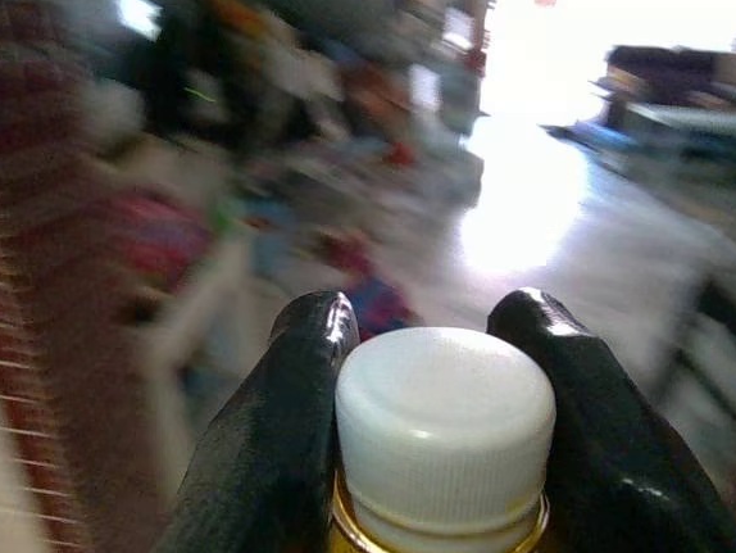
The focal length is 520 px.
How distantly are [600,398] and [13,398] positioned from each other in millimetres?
689

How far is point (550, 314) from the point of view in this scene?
7.9cm

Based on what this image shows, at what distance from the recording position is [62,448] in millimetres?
612

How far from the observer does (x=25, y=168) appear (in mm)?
480

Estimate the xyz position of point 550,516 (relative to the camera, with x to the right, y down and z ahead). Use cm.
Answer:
(2.3, 3.0, 6.4)

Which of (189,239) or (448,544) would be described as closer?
(448,544)

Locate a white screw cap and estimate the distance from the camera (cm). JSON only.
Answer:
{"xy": [445, 421], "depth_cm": 5.8}

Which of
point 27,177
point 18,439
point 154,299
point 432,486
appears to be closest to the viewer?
point 432,486

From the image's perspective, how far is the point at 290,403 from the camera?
6.1 centimetres

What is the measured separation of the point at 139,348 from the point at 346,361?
780mm

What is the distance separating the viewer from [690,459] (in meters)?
0.056

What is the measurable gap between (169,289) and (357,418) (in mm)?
881

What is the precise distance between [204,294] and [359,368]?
91.8cm

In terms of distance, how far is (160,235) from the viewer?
0.902 metres

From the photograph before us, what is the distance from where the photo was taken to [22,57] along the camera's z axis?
46.1 centimetres

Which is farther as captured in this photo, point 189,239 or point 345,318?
point 189,239

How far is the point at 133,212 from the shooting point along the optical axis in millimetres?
885

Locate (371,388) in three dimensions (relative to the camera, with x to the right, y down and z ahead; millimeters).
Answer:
(0, 14, 64)
